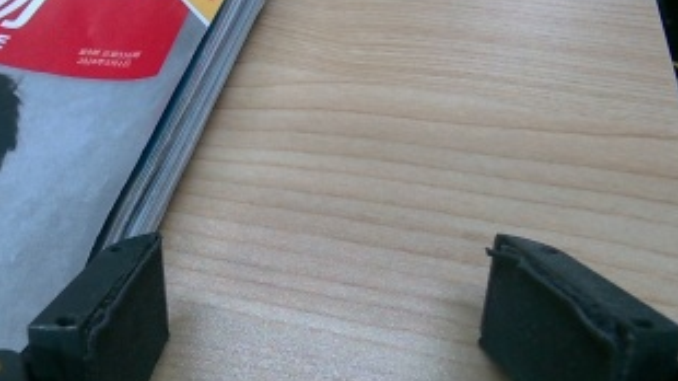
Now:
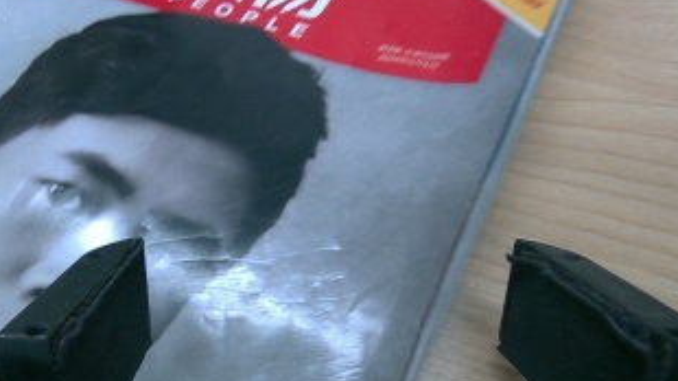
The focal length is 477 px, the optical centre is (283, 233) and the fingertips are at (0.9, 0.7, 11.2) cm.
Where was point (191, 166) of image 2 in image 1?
out of view
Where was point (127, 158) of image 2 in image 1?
out of view
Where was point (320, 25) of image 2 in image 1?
[22, 34]
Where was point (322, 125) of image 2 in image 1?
[12, 136]
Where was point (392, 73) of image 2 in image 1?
[88, 75]
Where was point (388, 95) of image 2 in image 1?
[80, 97]
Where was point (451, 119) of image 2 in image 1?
[131, 113]
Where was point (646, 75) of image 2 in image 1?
[337, 57]
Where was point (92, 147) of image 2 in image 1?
out of view
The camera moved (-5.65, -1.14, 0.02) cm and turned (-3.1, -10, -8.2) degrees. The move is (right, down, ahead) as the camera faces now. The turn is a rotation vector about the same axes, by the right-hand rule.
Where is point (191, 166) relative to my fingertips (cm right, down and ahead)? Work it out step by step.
In image 1: out of view, so can't triangulate
Depth: about 13.1 cm
Right of the camera = (x - centre x) * depth / focal length = (191 - 283) * 13.1 / 477 = -2.5 cm
Down from the camera = (y - centre y) * depth / focal length = (166 - 233) * 13.1 / 477 = -1.8 cm
Offset = (right, down, depth) - fingertips = (-2.5, -1.8, 13.1) - (0.9, 0.7, 11.2) = (-3.4, -2.5, 1.9) cm
Between the fingers? no
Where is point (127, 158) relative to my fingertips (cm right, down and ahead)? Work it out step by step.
In image 1: out of view, so can't triangulate
Depth: about 13.4 cm
Right of the camera = (x - centre x) * depth / focal length = (127 - 283) * 13.4 / 477 = -4.4 cm
Down from the camera = (y - centre y) * depth / focal length = (158 - 233) * 13.4 / 477 = -2.1 cm
Offset = (right, down, depth) - fingertips = (-4.4, -2.1, 13.4) - (0.9, 0.7, 11.2) = (-5.3, -2.8, 2.2) cm
Between the fingers? no
